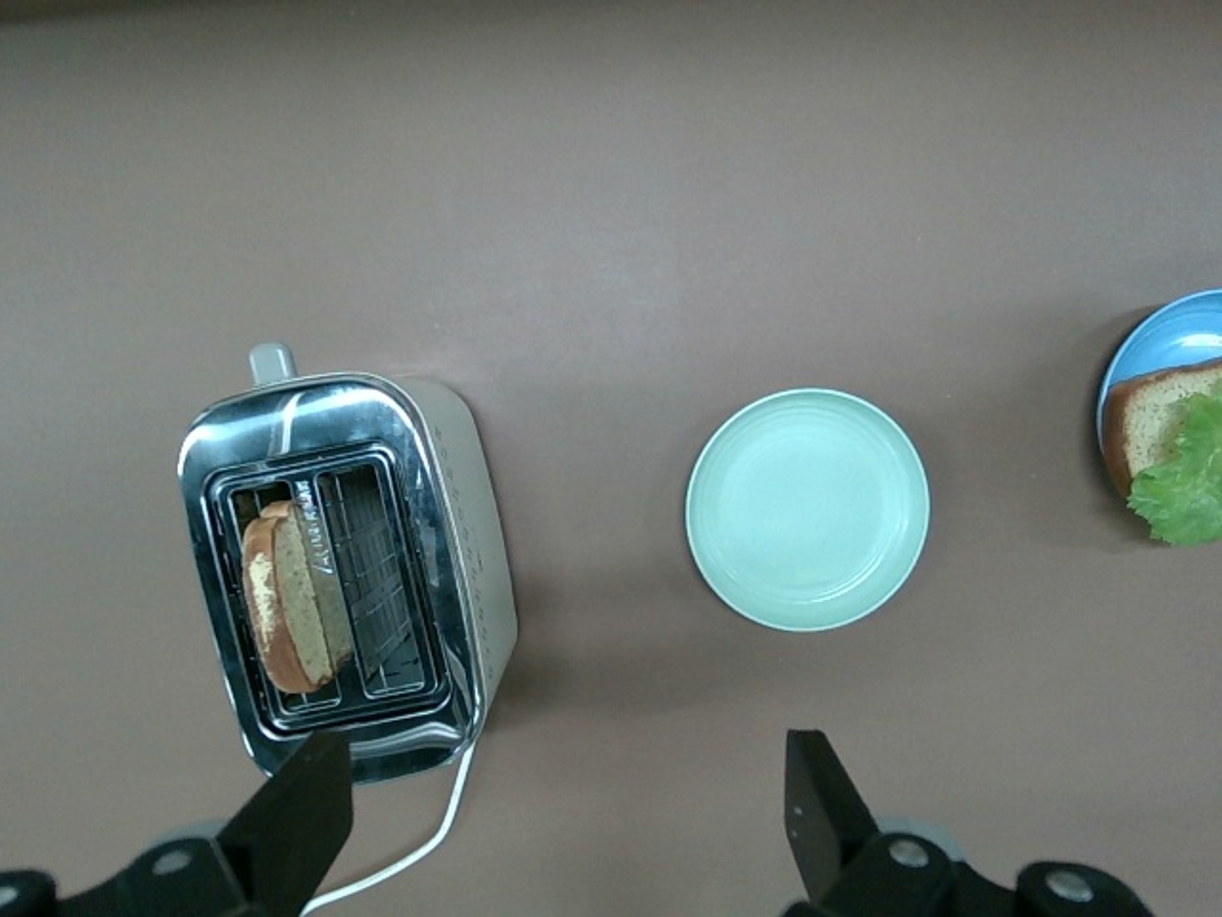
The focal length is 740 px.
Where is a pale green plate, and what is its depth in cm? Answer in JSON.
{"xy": [808, 491], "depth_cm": 61.1}
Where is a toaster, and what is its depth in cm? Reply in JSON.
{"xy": [379, 463], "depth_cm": 43.0}
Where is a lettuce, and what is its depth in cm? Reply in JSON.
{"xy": [1177, 495], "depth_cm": 56.0}
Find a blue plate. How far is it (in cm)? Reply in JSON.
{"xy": [1180, 335], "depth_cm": 60.1}
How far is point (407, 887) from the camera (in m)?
0.65
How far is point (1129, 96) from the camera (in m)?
0.59
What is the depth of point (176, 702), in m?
0.63
